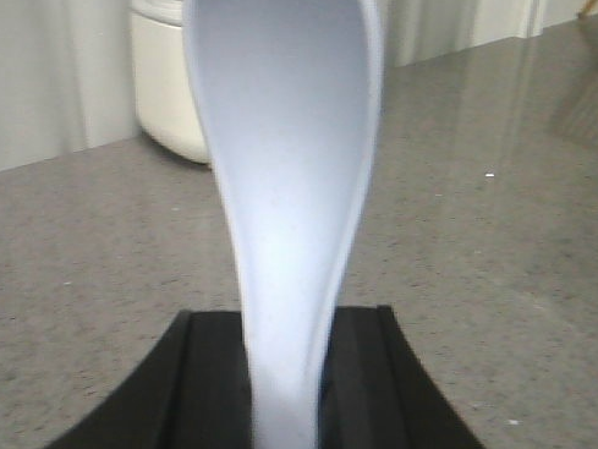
As far as I can tell, the surface at (x=203, y=301) is 492 millimeters from the camera.
Measured from the camera, the surface at (x=48, y=300) is 494 millimeters away.
The segment joining the surface at (x=224, y=270) and the surface at (x=203, y=301) has a length of 43 millimeters.
The surface at (x=283, y=120) is at a depth of 115 millimeters.
The direct distance between the surface at (x=283, y=120) and the surface at (x=393, y=339) works out to 45 millimeters.
For the surface at (x=393, y=339) versus the surface at (x=455, y=305), the deeper object is the surface at (x=455, y=305).
The distance from the camera to the surface at (x=281, y=362) comes out to 101 millimeters.
Looking through the camera, the surface at (x=224, y=270) is about 527 millimeters away.
